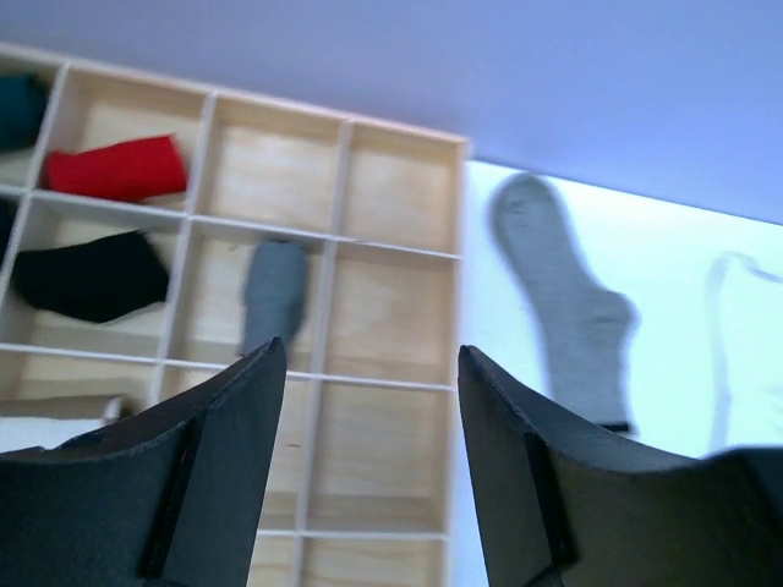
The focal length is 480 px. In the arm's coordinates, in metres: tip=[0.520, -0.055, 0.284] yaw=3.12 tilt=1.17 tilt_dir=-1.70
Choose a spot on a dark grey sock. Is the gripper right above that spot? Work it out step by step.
Dark grey sock: pixel (585, 318)
Where the gripper would land: (308, 397)
Gap right in the picture ≈ 0.260 m
Gap up in the picture ≈ 0.083 m
Picture right, in the arm's axes = (cos(yaw), sin(yaw)) = (cos(3.12), sin(3.12)) = (-1.000, 0.022)
Picture up, in the arm's axes = (-sin(yaw), cos(yaw)) = (-0.022, -1.000)
Move = gap right · picture right + gap up · picture up = 0.260 · (-1.000, 0.022) + 0.083 · (-0.022, -1.000) = (-0.262, -0.077) m
New position = tip + move = (0.520, -0.055) + (-0.262, -0.077) = (0.258, -0.132) m
Length of the move = √((-0.262)² + (-0.077)²) = 0.273 m
Lined up (within 0.02 m)? 0.273 ≥ 0.02, so no
